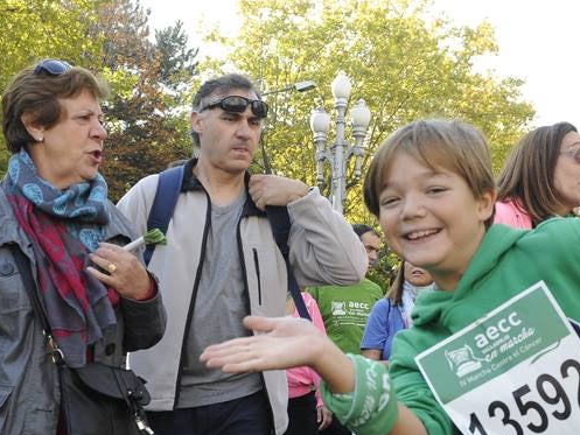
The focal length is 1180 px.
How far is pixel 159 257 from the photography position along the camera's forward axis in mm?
4126

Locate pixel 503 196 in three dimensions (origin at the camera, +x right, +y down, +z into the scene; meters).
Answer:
(0.80, -0.08, 4.47)

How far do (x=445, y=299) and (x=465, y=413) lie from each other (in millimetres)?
271

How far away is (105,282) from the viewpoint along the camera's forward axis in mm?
3294

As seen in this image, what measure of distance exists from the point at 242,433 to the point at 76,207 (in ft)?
3.50

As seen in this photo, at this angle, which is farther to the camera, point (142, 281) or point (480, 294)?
point (142, 281)

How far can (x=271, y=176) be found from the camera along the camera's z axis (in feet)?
14.0

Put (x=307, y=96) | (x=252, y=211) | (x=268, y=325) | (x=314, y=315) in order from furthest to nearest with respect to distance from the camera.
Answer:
(x=307, y=96), (x=314, y=315), (x=252, y=211), (x=268, y=325)

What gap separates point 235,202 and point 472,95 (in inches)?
1358

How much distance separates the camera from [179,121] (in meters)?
39.4

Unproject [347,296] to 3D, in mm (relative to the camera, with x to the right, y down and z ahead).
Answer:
(370, 516, 7607)

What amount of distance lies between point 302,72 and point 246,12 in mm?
2937

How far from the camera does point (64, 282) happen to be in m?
3.26

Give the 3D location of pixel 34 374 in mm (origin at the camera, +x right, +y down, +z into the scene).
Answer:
(-697, 429, 3169)

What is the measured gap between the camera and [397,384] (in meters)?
2.65

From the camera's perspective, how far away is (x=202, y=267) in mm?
4120

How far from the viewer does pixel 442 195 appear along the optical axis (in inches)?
103

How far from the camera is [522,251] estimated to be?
103 inches

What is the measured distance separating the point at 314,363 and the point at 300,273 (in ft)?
6.53

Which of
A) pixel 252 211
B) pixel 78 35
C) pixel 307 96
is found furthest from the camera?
pixel 307 96

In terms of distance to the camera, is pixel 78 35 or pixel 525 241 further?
pixel 78 35

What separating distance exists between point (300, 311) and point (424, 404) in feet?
7.55

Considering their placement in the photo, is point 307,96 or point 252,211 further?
point 307,96
